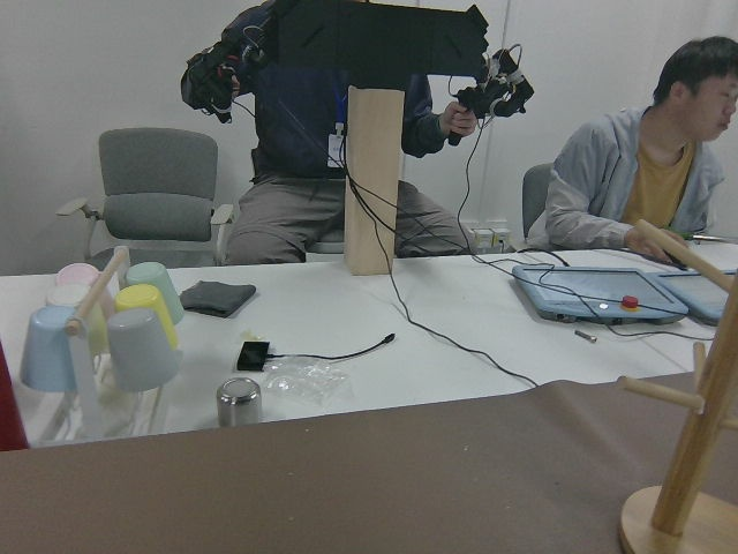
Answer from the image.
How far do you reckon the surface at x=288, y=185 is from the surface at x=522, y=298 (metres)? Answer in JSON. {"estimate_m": 0.729}
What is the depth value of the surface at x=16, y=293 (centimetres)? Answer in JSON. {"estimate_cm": 101.2}
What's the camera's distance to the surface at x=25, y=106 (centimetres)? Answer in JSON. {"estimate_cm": 205.8}
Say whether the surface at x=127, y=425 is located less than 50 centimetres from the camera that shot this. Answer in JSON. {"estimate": false}
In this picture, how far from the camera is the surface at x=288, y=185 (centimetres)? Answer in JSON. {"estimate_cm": 150.5}
